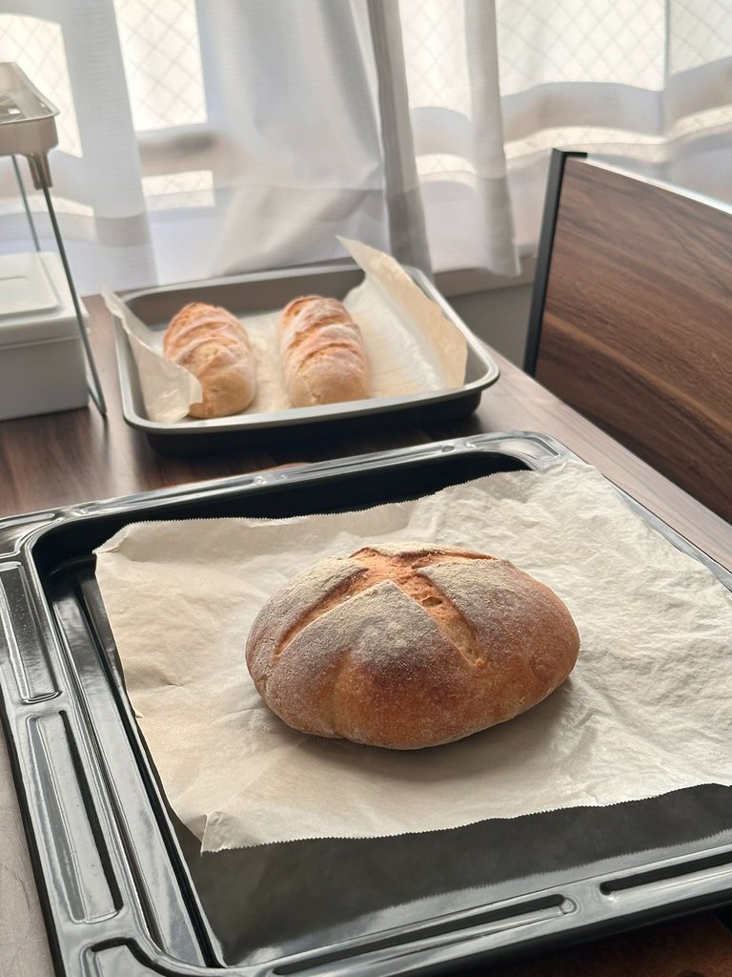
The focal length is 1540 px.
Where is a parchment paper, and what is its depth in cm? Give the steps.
Position in the image: (372, 306)
Edges: (137, 367), (457, 326)
Apparent size = √((457 - 137)² + (367 - 326)²) = 323 px
Actual size ≈ 26.2 cm
Depth = focal length · actual size / apparent size = 1540 · 26.2 / 323 = 124.9 cm
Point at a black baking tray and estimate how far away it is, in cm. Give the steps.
Position in the image: (289, 419)
Edges: (119, 361), (497, 372)
Apparent size = √((497 - 119)² + (372 - 361)²) = 378 px
Actual size ≈ 27.9 cm
Depth = focal length · actual size / apparent size = 1540 · 27.9 / 378 = 113.7 cm
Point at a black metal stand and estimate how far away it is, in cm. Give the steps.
Position in the image: (44, 187)
Edges: (29, 155), (105, 415)
Apparent size = √((105 - 29)² + (415 - 155)²) = 271 px
Actual size ≈ 19.8 cm
Depth = focal length · actual size / apparent size = 1540 · 19.8 / 271 = 112.5 cm
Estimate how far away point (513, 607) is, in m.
0.847
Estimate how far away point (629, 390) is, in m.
1.281
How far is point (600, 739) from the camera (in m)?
0.812
